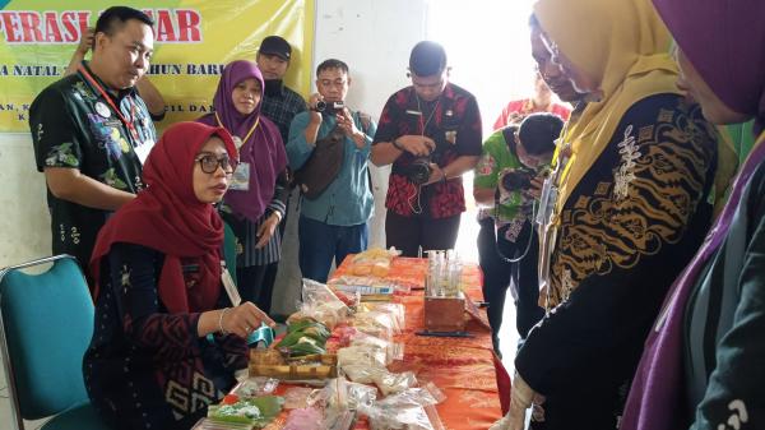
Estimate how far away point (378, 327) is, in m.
1.343
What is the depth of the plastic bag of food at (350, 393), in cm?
98.0
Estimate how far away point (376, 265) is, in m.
1.944
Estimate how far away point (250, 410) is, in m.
0.925
